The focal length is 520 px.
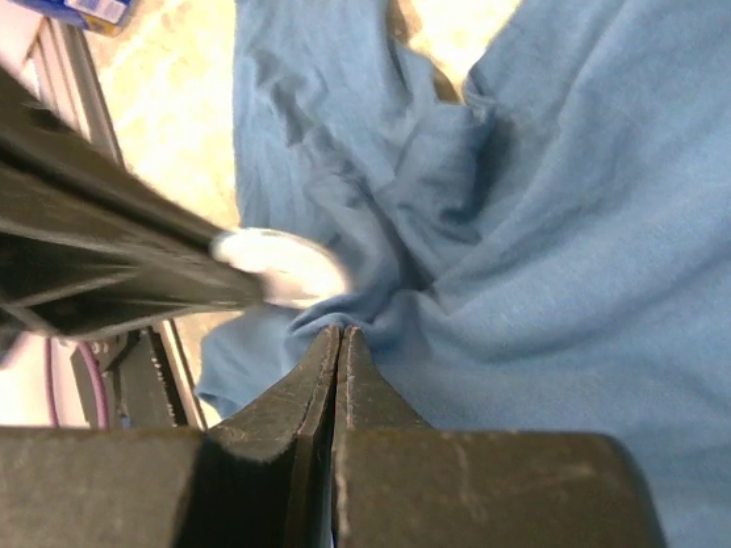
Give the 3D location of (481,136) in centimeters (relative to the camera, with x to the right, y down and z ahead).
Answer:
(4.6, -5.4, 20.4)

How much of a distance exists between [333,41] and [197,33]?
157 millimetres

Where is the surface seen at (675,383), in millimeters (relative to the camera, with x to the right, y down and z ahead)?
(98, 35, 164)

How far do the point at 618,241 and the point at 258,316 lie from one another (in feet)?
0.533

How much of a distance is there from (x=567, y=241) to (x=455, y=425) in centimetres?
7.4

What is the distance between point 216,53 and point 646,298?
0.308 meters

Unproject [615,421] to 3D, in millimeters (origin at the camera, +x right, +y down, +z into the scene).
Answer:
(82, 49, 170)

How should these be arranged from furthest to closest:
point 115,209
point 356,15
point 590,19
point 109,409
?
point 109,409
point 356,15
point 590,19
point 115,209

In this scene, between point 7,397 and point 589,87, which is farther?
point 7,397

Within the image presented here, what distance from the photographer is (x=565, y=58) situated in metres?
0.196

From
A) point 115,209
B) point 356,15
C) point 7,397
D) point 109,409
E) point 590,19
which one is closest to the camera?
point 115,209

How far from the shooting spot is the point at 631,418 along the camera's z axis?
0.552 ft

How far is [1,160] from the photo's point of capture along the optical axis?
143mm

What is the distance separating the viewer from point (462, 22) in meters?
0.228

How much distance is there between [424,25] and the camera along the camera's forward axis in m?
0.240

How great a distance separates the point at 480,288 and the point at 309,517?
139mm

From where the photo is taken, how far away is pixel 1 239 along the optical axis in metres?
0.159

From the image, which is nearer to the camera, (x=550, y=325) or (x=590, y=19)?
(x=550, y=325)

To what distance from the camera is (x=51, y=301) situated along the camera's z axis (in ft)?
0.580

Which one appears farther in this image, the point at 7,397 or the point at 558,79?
the point at 7,397

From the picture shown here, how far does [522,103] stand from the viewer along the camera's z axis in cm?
20.7

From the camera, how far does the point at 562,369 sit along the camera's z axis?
0.580 ft

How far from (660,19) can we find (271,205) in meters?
0.202
